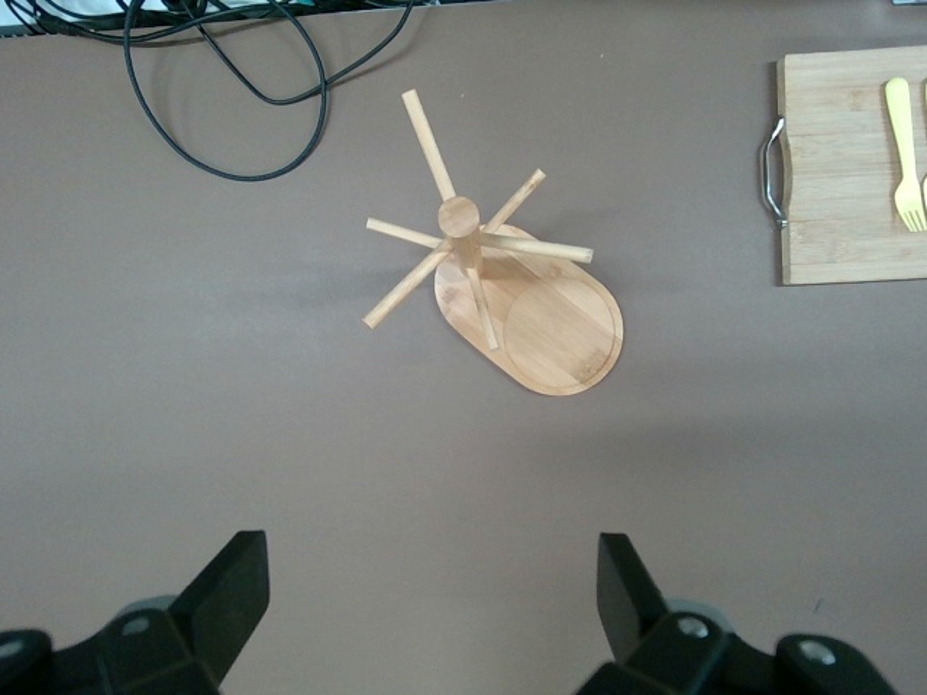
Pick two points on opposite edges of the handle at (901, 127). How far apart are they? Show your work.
True size ≈ 9.9 cm
Edge pixels: (895, 79), (907, 175)
Size in pixels = √((907 − 895)² + (175 − 79)²) = 97 px
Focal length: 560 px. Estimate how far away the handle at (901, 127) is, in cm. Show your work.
Depth = focal length × true size / size in pixels = 560 × 9.9 / 97 = 57.2 cm
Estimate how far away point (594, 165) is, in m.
0.607
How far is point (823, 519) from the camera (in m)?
0.617
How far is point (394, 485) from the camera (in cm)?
62.9
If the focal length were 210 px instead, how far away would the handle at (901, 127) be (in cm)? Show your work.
Depth = focal length × true size / size in pixels = 210 × 9.9 / 97 = 21.4 cm
